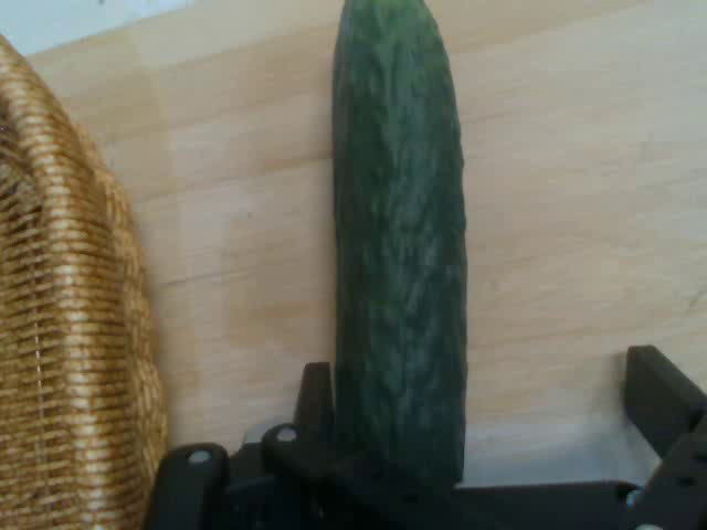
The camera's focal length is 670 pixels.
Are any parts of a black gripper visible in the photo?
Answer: Yes, they are.
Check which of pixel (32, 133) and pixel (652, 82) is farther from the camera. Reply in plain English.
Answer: Pixel (652, 82) is farther.
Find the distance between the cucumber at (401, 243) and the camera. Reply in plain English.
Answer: Around 17.2 cm.
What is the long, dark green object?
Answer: The long, dark green object is a cucumber.
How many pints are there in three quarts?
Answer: There are six pints in three quarts.
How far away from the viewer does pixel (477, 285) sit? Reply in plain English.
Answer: 21.0 cm.
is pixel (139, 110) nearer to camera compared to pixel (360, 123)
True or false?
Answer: False
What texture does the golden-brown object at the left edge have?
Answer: It has a woven, wicker-like texture.
